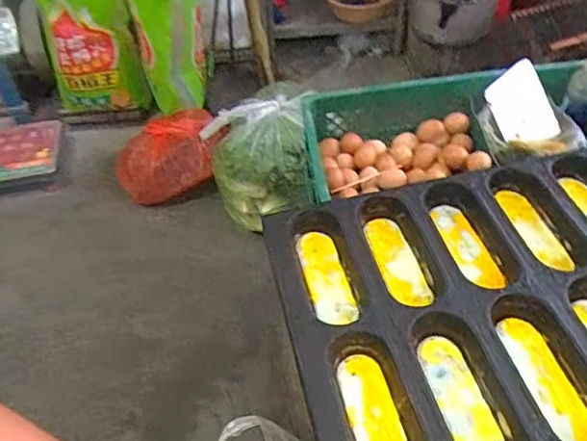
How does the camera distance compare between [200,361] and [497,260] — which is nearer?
[497,260]

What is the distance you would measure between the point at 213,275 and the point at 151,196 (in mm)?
357

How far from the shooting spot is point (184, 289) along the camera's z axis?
1668 millimetres

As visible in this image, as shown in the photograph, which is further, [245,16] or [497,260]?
[245,16]

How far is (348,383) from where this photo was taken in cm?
60.3

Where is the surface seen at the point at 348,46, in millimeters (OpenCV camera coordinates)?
(244, -766, 2400)

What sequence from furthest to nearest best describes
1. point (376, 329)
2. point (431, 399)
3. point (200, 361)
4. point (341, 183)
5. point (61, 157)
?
point (61, 157)
point (200, 361)
point (341, 183)
point (376, 329)
point (431, 399)

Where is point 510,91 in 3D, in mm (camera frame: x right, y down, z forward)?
(418, -248, 1049)

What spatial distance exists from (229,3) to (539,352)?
5.651 ft

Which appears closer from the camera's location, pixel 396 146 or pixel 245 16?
pixel 396 146

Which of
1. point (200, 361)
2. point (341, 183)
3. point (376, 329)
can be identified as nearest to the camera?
point (376, 329)

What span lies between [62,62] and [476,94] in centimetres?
134.3

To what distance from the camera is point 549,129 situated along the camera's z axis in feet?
3.537

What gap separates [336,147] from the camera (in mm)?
1087

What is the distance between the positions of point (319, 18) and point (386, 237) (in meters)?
1.689

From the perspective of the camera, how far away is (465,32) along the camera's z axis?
2.135 m

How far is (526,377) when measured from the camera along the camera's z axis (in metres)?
0.593

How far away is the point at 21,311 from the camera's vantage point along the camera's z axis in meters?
1.690

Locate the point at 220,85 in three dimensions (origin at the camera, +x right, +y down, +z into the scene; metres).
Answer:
(-0.290, -0.539, 2.168)

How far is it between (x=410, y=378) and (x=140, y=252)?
4.459 feet

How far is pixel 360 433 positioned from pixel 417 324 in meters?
0.143

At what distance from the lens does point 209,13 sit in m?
1.960

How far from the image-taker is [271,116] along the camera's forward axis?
1630mm
